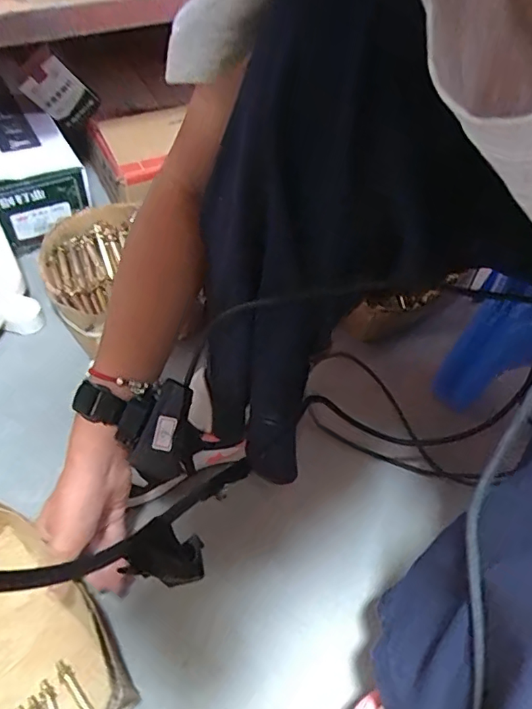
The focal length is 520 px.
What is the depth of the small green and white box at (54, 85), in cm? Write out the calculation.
Edges: (35, 63), (91, 116)
Actual size ≈ 11.4 cm
Apparent size = √((91 − 35)² + (116 − 63)²) = 77 px
Depth = focal length × actual size ÷ apparent size = 520 × 11.4 ÷ 77 = 77.0 cm
